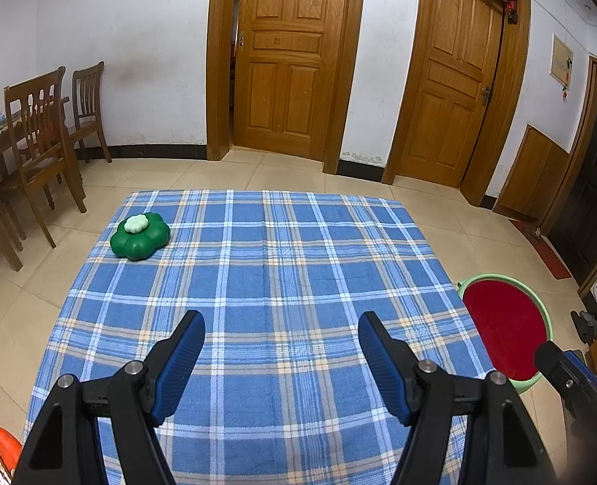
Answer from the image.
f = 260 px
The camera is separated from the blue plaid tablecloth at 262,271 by thirty-four centimetres.
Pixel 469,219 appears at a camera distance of one hundred seventy centimetres.
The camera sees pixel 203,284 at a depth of thirty-one centimetres.
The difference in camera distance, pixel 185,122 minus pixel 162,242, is one hundred thirty-five centimetres.
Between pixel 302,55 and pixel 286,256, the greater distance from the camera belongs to pixel 302,55.
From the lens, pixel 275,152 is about two hundred nine centimetres away.
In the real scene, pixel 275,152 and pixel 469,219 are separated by one hundred sixty-five centimetres, point to point.
